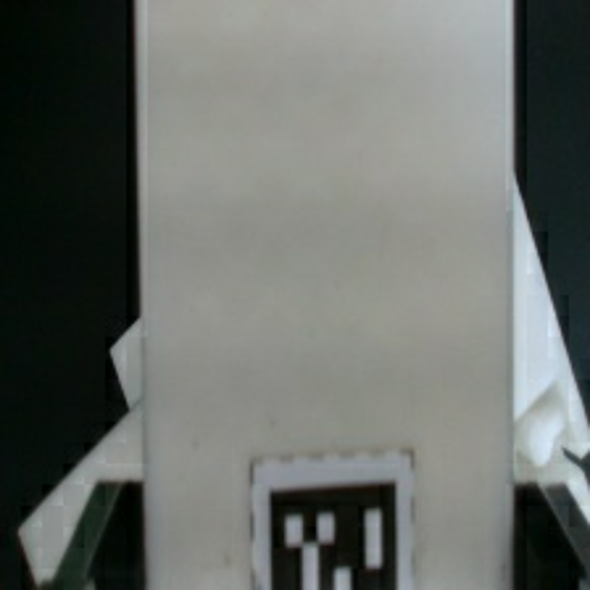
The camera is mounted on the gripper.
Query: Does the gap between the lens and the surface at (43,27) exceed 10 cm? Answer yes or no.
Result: Yes.
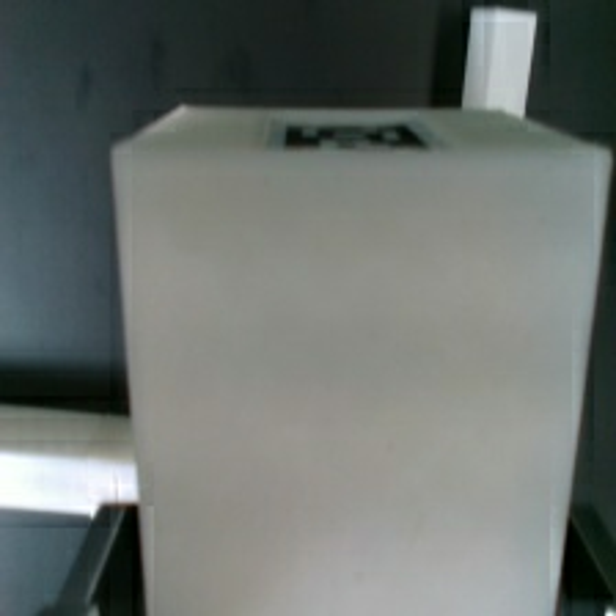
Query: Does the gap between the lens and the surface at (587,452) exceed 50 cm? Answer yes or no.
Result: No.
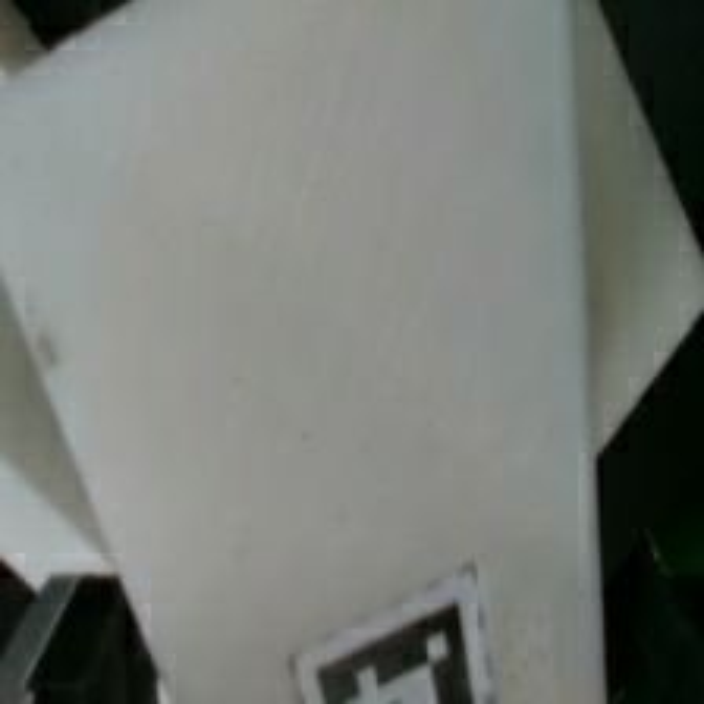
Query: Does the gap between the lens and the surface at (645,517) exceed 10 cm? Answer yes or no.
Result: Yes.
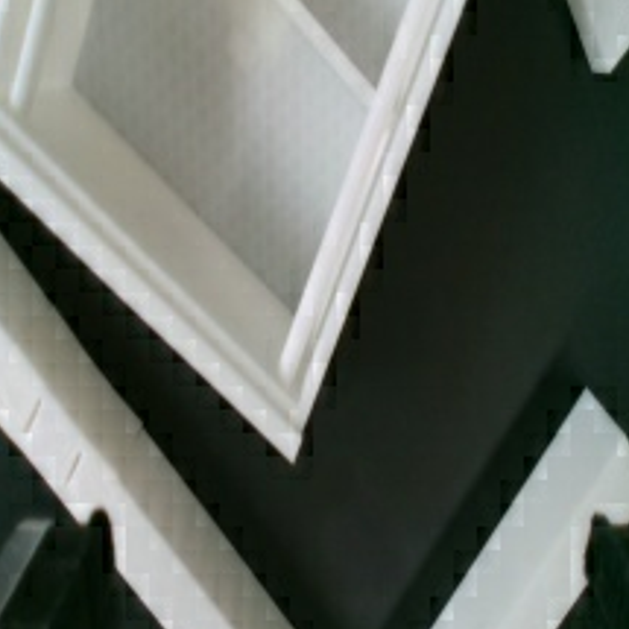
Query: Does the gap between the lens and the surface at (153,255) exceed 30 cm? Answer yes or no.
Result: No.
